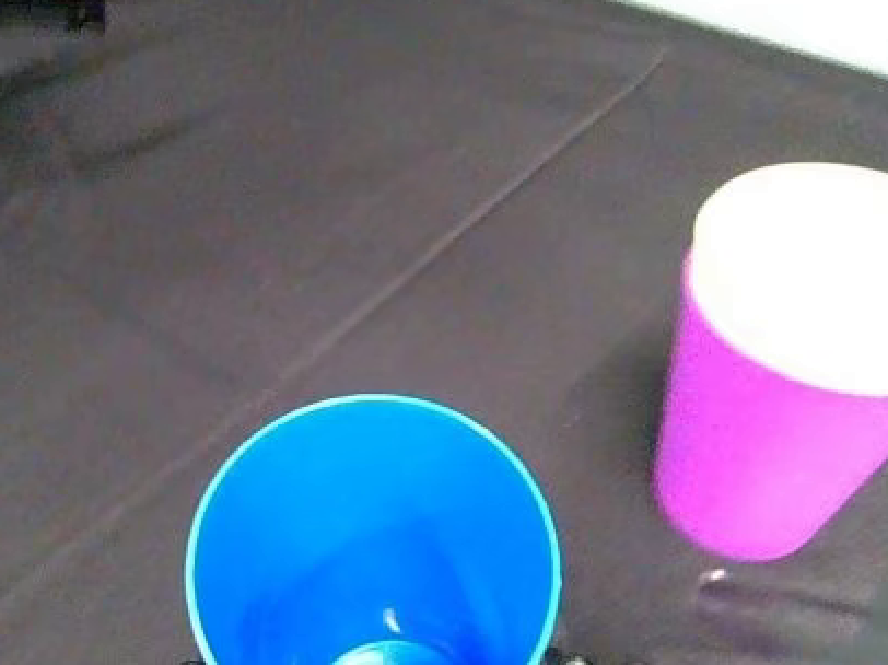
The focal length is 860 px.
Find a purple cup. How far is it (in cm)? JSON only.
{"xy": [845, 292], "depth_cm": 18.2}
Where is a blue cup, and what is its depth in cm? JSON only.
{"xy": [403, 646], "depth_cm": 19.9}
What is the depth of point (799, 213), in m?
0.199
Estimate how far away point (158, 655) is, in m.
0.228
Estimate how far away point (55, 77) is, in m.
0.461
